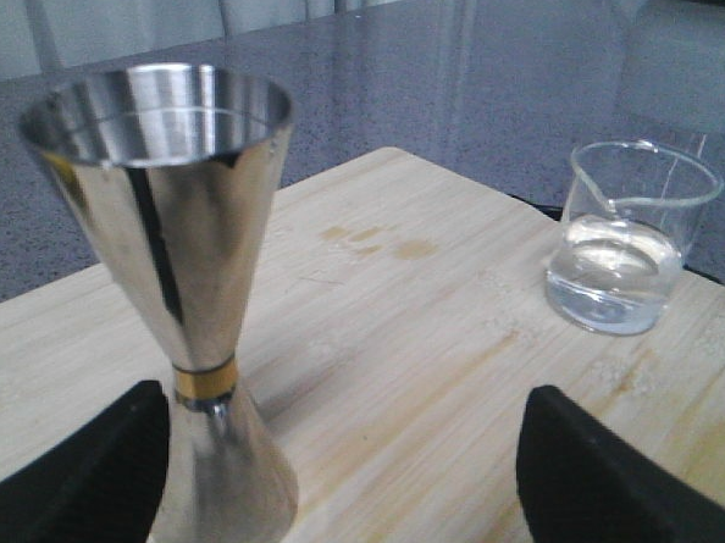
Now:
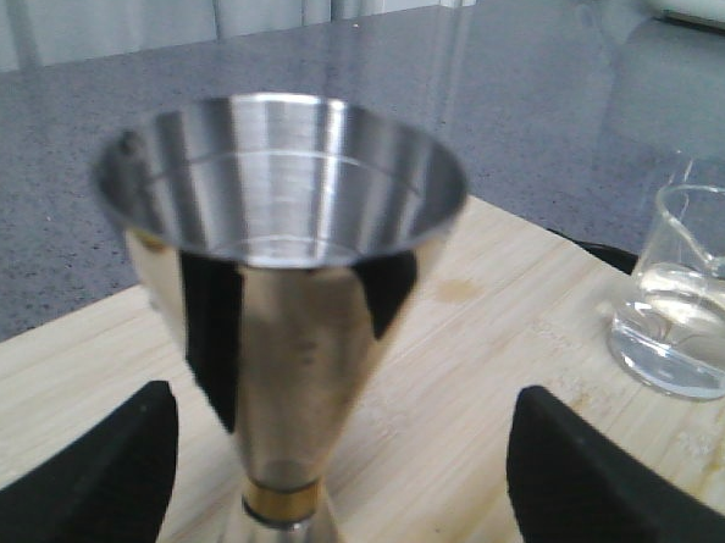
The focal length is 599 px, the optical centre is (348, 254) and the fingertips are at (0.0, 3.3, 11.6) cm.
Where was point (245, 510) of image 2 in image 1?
[178, 398]
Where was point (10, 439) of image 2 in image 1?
[16, 372]
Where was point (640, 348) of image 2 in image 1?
[572, 292]
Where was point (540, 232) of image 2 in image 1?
[500, 197]
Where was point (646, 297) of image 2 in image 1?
[575, 247]
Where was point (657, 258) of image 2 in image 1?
[582, 211]
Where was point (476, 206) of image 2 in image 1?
[446, 176]
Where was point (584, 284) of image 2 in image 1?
[534, 241]
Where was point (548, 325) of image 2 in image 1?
[493, 275]
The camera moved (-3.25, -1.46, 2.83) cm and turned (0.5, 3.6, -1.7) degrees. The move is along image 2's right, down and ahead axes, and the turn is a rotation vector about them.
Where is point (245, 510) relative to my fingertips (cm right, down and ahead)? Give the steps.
Match in image 1: (178, 398)
Lens distortion: small
Corrected for the turn = (178, 398) rotated by (-0.5, -3.6, 1.7) degrees = (132, 401)
Disparity in x = 132 - 245 = -113 px
Pixels from centre = 132 - 348 = -216 px
Depth = (focal length * move right - pixels from centre * move ahead) / disparity = (599 * (-3.25) - (-216) * 2.83) / (-113) = (-1946.75 - (-611.28)) / (-113) = -1335.47 / (-113) = 11.8 cm
Right of the camera = (x - centre x) * depth / focal length = (245 - 348) * 11.8 / 599 = -2.0 cm
Down from the camera = (y - centre y) * depth / focal length = (510 - 254) * 11.8 / 599 = 5.0 cm
Offset = (right, down, depth) - fingertips = (-2.0, 5.0, 11.8) - (0.0, 3.3, 11.6) = (-2.0, 1.7, 0.2) cm
Between the fingers? maybe
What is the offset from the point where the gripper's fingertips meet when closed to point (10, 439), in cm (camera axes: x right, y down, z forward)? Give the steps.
Match in image 1: (16, 372)
Lens distortion: small
Corrected for the turn = (16, 372) rotated by (-0.5, -3.6, 1.7) degrees = (-39, 371)
Disparity in y = 371 - 439 = -68 px
Pixels from centre = 371 - 254 = 117 px
Depth = (focal length * move down - pixels from centre * move ahead) / disparity = (599 * (-1.46) - 117 * 2.83) / (-68) = (-874.54 - 331.11) / (-68) = -1205.65 / (-68) = 17.7 cm
Right of the camera ~ -9.8 cm
Down from the camera ~ 5.4 cm
Offset = (right, down, depth) - fingertips = (-9.8, 5.4, 17.7) - (0.0, 3.3, 11.6) = (-9.8, 2.1, 6.1) cm
Between the fingers? no
